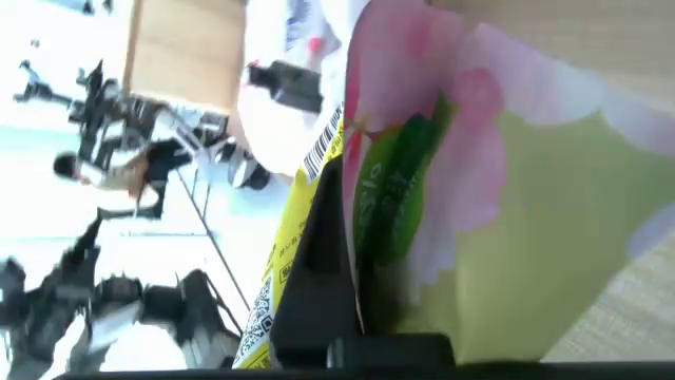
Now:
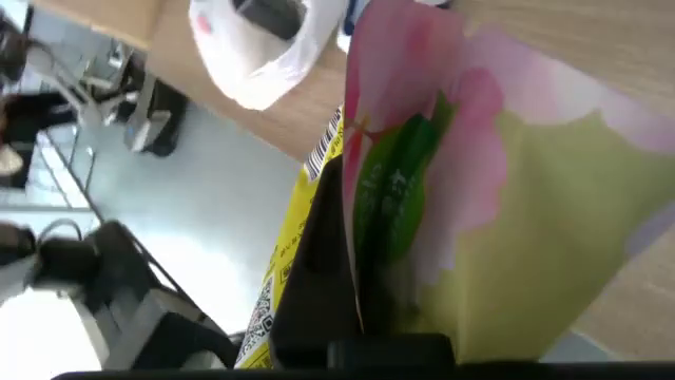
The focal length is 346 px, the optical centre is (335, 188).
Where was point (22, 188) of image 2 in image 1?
[159, 218]
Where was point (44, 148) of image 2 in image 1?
[174, 185]
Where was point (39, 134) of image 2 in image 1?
[169, 174]
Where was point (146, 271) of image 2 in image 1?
[215, 315]
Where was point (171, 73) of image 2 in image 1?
[242, 137]
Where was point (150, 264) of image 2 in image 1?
[219, 308]
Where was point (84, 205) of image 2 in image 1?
[203, 231]
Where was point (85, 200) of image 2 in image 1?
[204, 226]
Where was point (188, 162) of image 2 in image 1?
[279, 194]
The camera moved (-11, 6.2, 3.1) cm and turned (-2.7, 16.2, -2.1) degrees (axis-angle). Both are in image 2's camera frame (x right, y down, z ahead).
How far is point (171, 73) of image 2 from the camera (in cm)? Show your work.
Same point in image 1: (242, 137)
Lens distortion: small
Corrected for the turn = (242, 137) rotated by (2.7, -16.2, 2.1) degrees = (126, 107)
Parallax in x = 126 − 171 = -45 px
Pixels from centre = 126 − 335 = -209 px
Depth = (focal length × move right − pixels from centre × move ahead) ÷ parallax = (346 × (-11) − (-209) × 3.1) ÷ (-45) = (-3806 − (-647.9)) ÷ (-45) = -3158.1 ÷ (-45) = 70.2 cm
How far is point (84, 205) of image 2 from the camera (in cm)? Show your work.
Same point in image 1: (203, 231)
Lens distortion: small
Corrected for the turn = (203, 231) rotated by (2.7, -16.2, 2.1) degrees = (73, 213)
Parallax in x = 73 − 84 = -11 px
Pixels from centre = 73 − 335 = -262 px
Depth = (focal length × move right − pixels from centre × move ahead) ÷ parallax = (346 × (-11) − (-262) × 3.1) ÷ (-11) = (-3806 − (-812.2)) ÷ (-11) = -2993.8 ÷ (-11) = 272.2 cm
